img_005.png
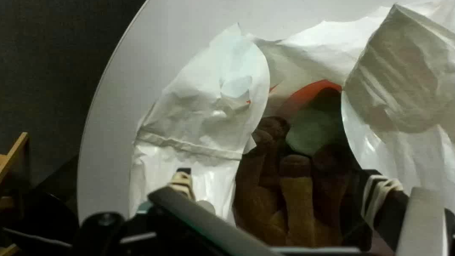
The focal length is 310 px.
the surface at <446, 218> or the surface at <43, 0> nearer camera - the surface at <446, 218>
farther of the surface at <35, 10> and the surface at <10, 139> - the surface at <10, 139>
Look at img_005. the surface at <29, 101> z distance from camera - 1.61 metres
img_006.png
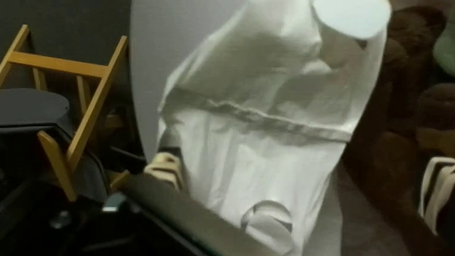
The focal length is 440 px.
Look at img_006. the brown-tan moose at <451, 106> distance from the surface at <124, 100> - 1.92 metres
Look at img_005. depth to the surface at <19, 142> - 1.67 metres
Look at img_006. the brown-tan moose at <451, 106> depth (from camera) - 0.20 metres
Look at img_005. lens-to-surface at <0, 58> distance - 1.54 metres
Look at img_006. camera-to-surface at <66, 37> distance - 2.08 metres
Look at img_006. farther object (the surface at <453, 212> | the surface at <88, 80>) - the surface at <88, 80>
